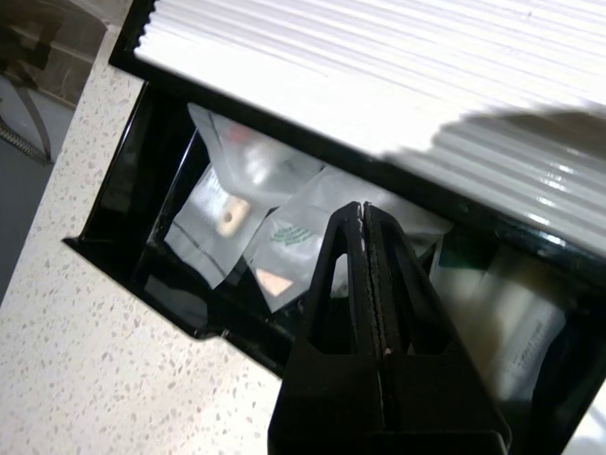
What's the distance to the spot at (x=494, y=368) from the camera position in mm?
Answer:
147 mm, roughly.
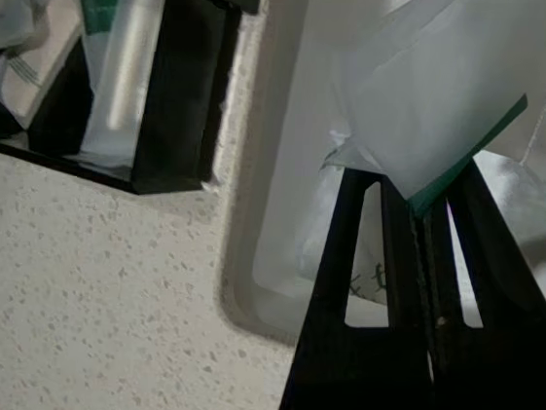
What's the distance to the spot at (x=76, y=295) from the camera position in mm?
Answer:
350 mm, roughly.
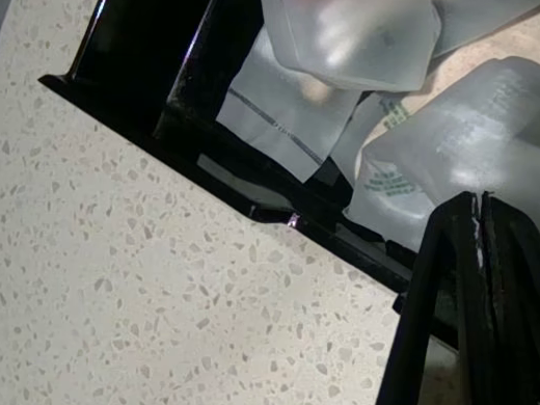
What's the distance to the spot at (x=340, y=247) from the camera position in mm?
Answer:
177 mm, roughly.
